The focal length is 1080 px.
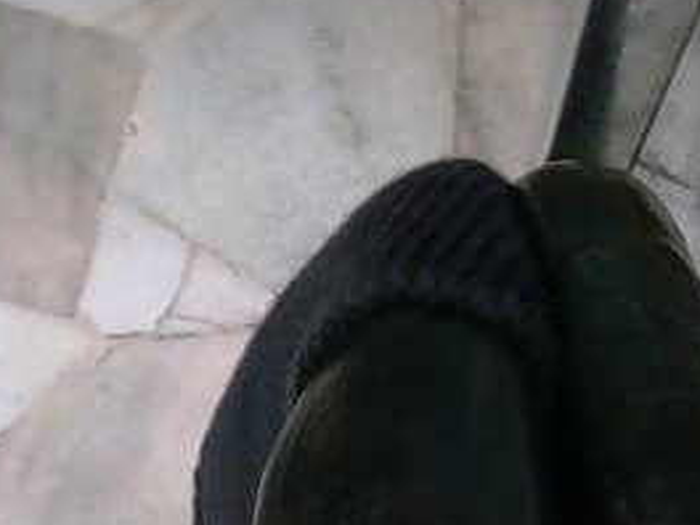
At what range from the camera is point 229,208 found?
0.842 m

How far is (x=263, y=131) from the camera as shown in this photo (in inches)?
34.20

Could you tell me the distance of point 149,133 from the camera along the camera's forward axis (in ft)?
2.869

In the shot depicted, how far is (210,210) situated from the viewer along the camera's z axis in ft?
2.767

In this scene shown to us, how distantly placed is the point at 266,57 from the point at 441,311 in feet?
2.793

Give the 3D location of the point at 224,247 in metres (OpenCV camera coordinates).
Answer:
(-0.096, -0.011, 0.829)

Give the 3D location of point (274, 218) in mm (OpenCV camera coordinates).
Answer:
(-58, -34, 836)

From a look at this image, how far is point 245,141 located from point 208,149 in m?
0.030

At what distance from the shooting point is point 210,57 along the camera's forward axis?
2.952 ft

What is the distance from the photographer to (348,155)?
854mm

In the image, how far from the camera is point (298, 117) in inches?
34.29

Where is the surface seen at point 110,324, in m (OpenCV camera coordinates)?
(-0.180, 0.047, 0.810)

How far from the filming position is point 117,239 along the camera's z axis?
2.749ft

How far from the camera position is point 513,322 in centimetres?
6.5
